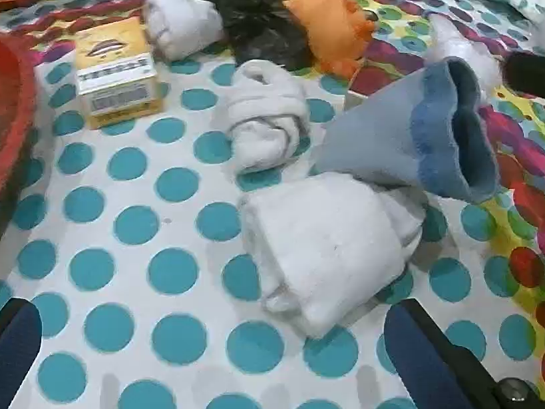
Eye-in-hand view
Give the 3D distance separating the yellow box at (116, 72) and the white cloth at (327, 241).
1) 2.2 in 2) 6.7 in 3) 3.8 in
2)
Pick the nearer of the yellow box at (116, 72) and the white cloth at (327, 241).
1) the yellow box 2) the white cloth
2)
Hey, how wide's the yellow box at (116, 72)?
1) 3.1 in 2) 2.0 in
2)
